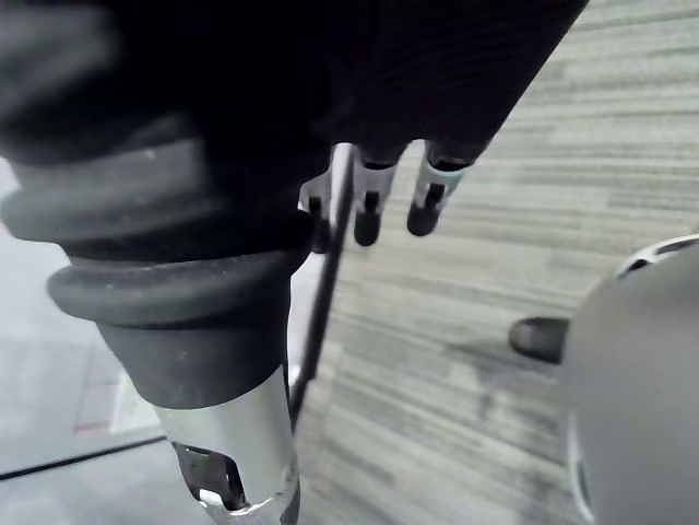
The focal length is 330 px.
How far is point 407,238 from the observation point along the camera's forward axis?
67.6 cm

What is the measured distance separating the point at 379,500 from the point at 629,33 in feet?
3.008

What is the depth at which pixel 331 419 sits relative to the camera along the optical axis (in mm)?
738

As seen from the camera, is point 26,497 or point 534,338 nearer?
point 26,497

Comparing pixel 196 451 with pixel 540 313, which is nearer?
pixel 196 451

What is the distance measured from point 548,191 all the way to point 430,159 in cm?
53.5

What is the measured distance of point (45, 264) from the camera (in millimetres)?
348

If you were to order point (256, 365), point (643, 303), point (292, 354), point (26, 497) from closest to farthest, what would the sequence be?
point (256, 365), point (643, 303), point (26, 497), point (292, 354)

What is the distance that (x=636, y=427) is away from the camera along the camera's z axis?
16.8 centimetres

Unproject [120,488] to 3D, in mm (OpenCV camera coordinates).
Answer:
(-318, 305, 465)

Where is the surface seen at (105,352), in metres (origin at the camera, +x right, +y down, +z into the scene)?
(-0.300, 0.098, 0.413)

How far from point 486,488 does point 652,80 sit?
27.06 inches

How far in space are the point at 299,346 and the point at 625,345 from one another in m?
0.592

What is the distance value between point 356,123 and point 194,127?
0.120 feet

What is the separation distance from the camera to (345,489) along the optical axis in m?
0.704

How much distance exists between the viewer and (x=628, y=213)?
48.2 centimetres

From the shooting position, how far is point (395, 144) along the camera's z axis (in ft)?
0.285

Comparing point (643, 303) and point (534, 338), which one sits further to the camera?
point (534, 338)

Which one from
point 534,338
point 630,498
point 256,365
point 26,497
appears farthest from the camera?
point 534,338

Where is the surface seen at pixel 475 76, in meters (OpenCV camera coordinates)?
(0.026, -0.039, 0.064)

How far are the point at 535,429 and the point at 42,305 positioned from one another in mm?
691

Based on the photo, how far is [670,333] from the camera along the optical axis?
16.9cm

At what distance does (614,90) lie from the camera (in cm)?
50.3
